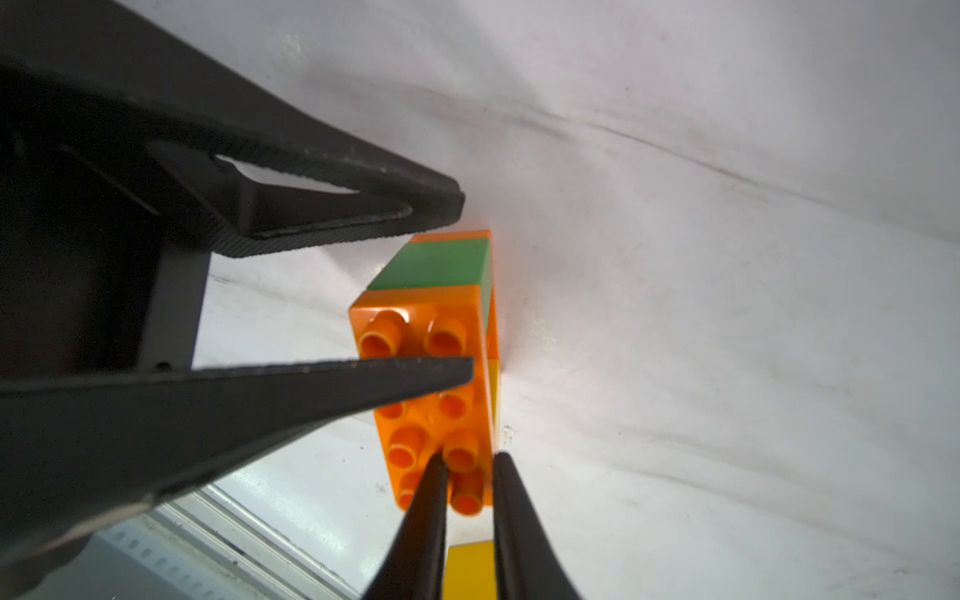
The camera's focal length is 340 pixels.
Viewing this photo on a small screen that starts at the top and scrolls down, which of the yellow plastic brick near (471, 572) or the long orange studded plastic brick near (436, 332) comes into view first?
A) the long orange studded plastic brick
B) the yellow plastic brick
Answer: A
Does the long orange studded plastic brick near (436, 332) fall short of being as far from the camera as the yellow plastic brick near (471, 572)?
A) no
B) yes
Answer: B
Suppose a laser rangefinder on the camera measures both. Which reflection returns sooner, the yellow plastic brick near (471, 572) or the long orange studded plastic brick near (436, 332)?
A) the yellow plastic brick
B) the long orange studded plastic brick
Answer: B
